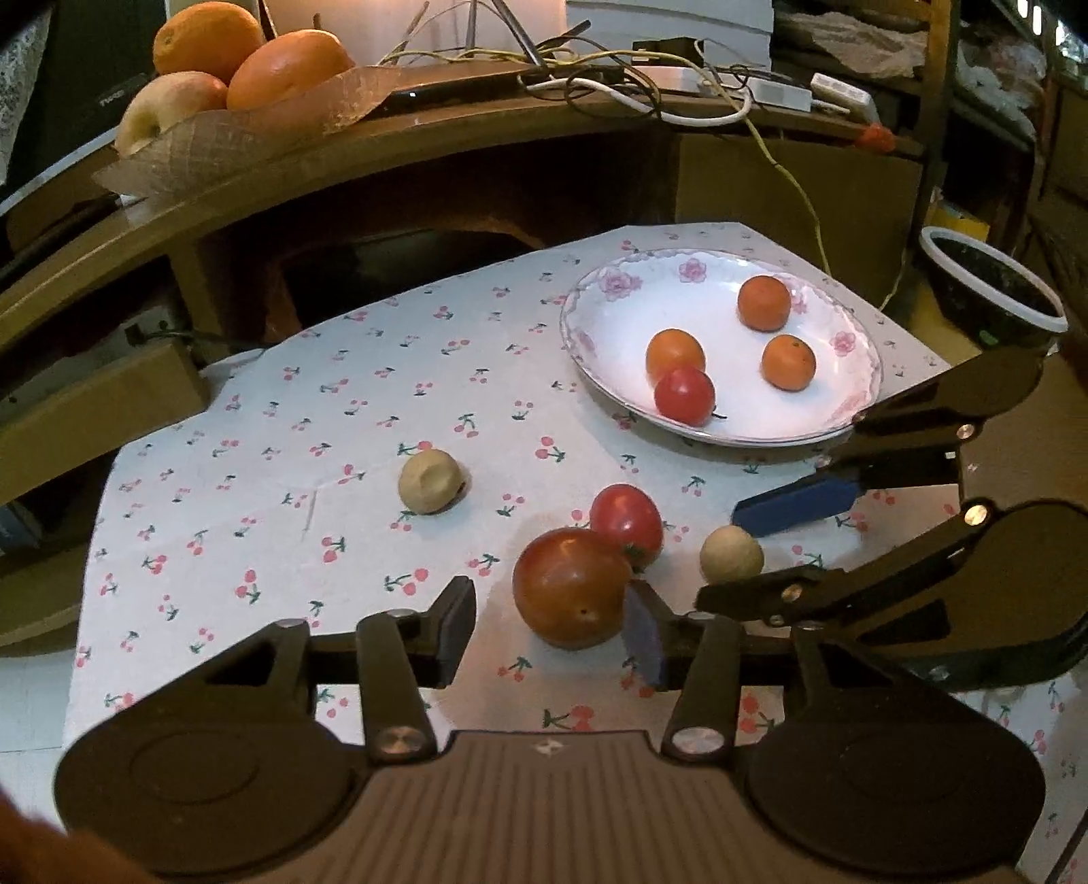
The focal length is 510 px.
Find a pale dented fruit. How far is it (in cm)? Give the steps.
Position in the image: (430, 481)
Edges: (400, 497), (462, 466)
Size in pixels = sqrt((462 - 400)^2 + (497 - 466)^2) = 69 px
Physical size ≈ 3.0 cm
Depth = focal length * physical size / size in pixels = 510 * 3.0 / 69 = 22.2 cm
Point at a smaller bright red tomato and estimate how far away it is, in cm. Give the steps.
Position in the image: (627, 519)
Edges: (598, 493), (661, 550)
Size in pixels = sqrt((661 - 598)^2 + (550 - 493)^2) = 85 px
Physical size ≈ 3.3 cm
Depth = focal length * physical size / size in pixels = 510 * 3.3 / 85 = 19.8 cm
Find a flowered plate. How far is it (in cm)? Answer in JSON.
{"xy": [591, 328], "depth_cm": 27.4}
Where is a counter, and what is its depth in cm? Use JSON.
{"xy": [224, 436], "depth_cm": 26.4}
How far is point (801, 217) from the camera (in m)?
0.439
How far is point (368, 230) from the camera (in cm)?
35.6
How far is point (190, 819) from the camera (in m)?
0.035
